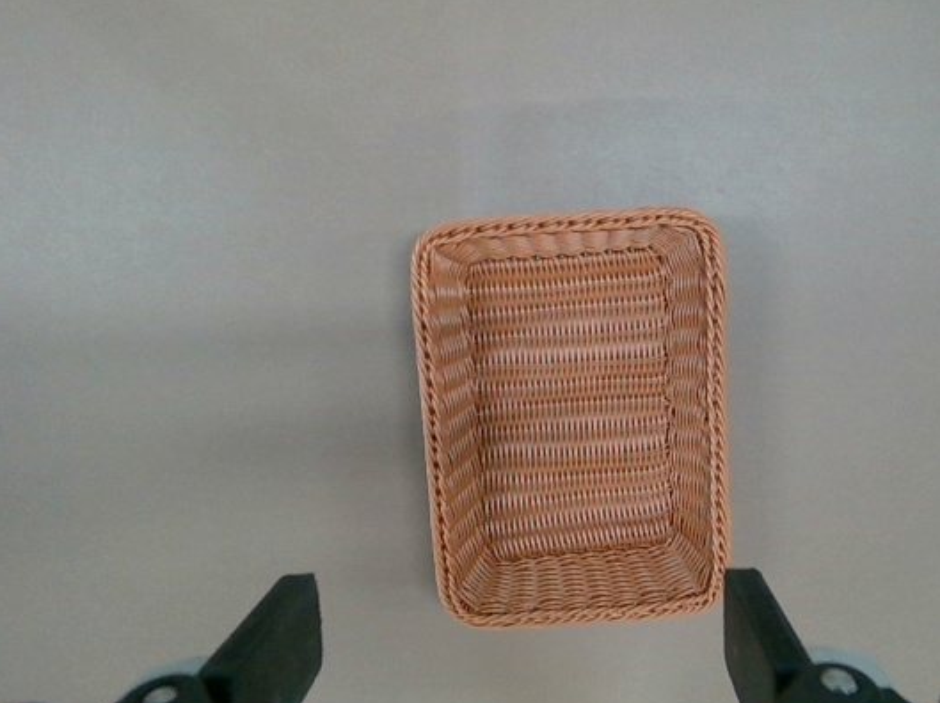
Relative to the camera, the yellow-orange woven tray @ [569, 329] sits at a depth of sixty centimetres.
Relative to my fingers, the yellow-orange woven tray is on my right.
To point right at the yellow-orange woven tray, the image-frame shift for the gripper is up.
